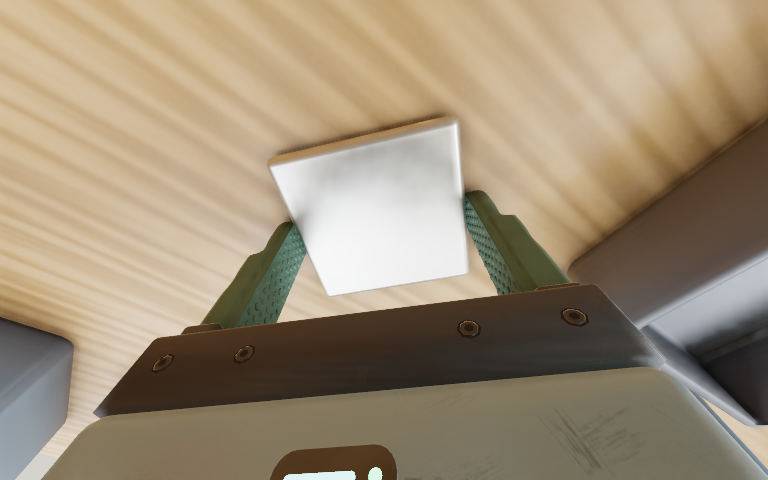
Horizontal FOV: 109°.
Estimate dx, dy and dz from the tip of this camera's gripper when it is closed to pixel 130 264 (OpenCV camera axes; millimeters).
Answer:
(-154, 25, 18)

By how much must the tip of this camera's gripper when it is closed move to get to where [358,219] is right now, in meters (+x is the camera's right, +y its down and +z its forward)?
(-0.011, -0.001, -0.010)

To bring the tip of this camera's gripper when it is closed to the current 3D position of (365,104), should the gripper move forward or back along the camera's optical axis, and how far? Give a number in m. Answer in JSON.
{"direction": "back", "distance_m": 0.032}

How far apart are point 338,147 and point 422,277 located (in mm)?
86

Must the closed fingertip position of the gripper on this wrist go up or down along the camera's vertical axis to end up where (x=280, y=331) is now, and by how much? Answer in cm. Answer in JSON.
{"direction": "down", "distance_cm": 3.2}

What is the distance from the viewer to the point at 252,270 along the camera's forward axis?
116 millimetres

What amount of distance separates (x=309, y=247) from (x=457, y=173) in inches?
3.38

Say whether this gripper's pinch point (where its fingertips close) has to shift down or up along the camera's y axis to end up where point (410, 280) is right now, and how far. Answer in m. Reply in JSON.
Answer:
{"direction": "down", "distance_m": 0.034}

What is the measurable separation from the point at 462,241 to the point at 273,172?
10.1cm

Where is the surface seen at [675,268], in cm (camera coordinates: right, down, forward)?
(12.6, 1.2, 12.0)

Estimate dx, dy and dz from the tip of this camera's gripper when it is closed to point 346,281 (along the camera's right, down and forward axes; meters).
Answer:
(-0.021, 0.034, 0.013)

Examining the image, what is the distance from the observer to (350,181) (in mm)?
131

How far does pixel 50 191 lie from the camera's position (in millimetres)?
144

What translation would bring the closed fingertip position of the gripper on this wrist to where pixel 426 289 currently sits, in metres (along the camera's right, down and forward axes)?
(0.029, 0.042, 0.027)

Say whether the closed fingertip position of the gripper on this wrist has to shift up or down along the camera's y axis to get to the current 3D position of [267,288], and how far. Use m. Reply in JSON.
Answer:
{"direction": "down", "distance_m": 0.029}

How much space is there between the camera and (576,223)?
0.152 meters

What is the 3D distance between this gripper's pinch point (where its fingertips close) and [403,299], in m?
0.060

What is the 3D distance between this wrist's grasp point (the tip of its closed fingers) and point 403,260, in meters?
0.025

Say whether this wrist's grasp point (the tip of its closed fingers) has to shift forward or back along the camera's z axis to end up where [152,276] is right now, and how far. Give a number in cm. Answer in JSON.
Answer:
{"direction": "forward", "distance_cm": 2.3}

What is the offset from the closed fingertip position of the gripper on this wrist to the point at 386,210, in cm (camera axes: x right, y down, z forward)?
(0.3, -0.5, -1.3)
